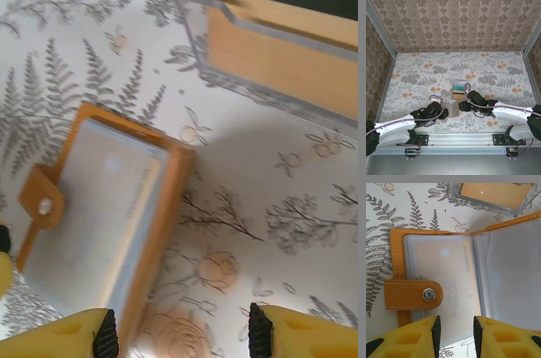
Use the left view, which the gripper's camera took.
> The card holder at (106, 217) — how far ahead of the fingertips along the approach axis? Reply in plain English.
Along the gripper's pointing direction, the card holder at (106, 217) lies ahead of the fingertips by 95 millimetres.
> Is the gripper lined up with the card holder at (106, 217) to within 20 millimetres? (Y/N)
N
